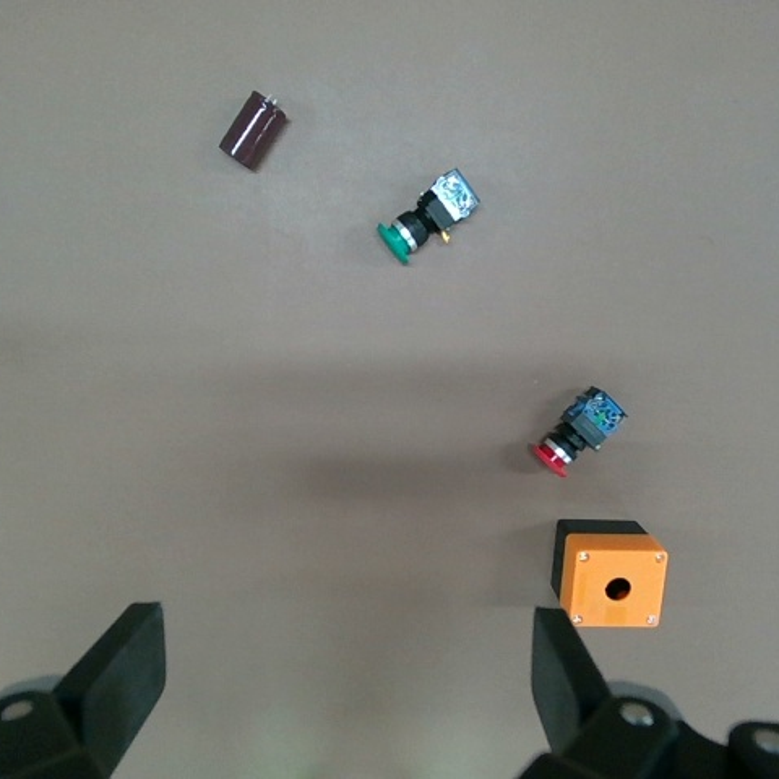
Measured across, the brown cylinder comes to 3.3 cm.
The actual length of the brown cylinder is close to 5.4 cm.
